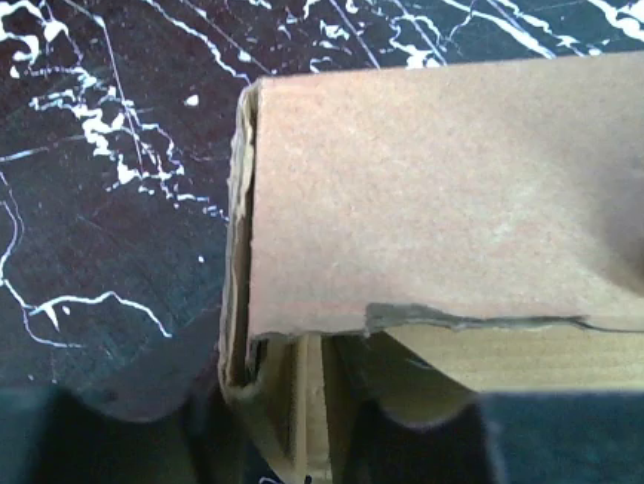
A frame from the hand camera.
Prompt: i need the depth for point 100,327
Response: 17.2 cm or so.

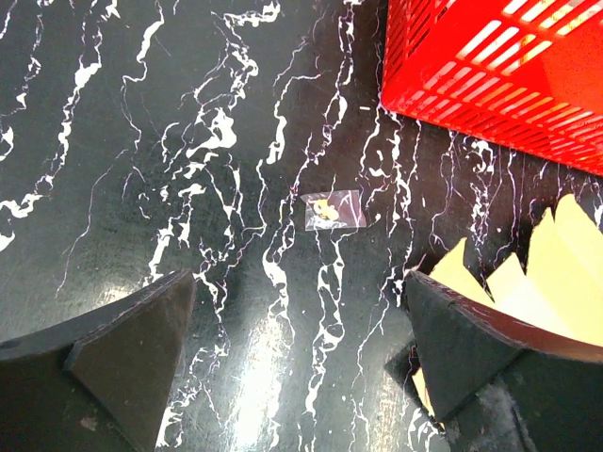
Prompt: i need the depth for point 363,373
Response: 34.0 cm or so.

